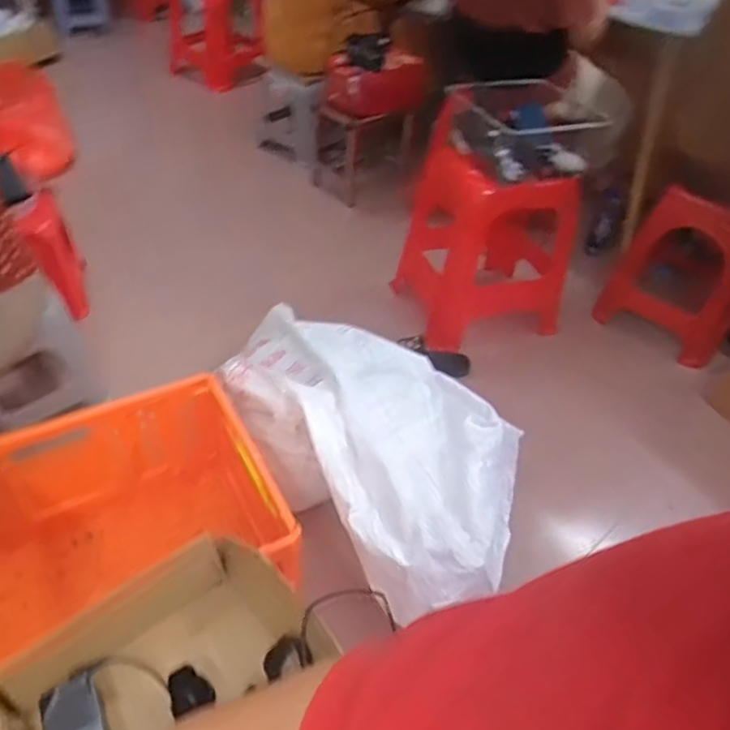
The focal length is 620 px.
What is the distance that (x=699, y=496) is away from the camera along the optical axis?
138.4 centimetres

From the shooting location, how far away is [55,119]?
2.317 meters

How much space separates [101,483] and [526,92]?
1.404 meters

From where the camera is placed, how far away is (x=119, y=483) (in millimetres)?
1197

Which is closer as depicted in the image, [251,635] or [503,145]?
[251,635]

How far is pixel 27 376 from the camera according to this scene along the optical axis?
1.507m

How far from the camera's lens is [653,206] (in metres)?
1.970

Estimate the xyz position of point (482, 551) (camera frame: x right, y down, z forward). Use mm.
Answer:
(200, 317, 1051)

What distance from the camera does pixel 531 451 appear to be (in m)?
1.632

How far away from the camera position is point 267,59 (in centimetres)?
241.6

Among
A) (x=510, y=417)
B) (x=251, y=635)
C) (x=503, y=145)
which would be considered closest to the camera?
(x=251, y=635)

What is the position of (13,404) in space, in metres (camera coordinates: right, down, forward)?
(-0.858, 0.096, 1.506)

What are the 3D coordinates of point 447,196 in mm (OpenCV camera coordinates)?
(219, -448, 1644)

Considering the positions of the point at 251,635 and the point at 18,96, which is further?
the point at 18,96

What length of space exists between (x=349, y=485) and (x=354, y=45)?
1708mm

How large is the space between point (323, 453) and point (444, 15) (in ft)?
6.034

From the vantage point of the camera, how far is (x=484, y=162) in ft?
4.912

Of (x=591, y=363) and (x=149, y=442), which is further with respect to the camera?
(x=591, y=363)

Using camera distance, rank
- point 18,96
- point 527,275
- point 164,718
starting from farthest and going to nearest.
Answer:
point 18,96 > point 527,275 > point 164,718

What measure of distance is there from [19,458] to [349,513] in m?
0.590

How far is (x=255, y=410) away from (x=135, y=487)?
0.280 metres

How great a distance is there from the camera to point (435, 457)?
1139 millimetres

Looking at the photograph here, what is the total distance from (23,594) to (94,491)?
0.209 meters
